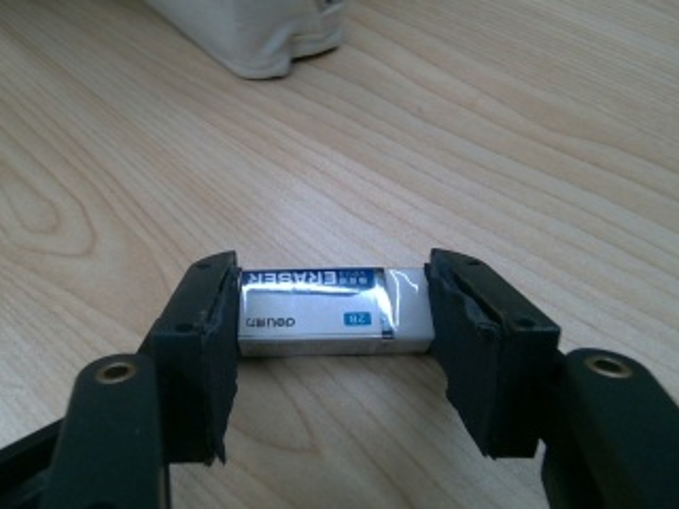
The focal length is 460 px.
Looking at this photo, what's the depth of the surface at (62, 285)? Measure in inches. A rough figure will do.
~4 inches
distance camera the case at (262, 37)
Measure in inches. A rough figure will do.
~6 inches
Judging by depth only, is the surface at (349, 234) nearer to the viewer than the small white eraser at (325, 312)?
No
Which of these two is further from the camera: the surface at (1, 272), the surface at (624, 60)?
The surface at (624, 60)
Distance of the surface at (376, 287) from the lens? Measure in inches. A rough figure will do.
~4 inches
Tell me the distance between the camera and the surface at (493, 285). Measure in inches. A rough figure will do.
~3 inches
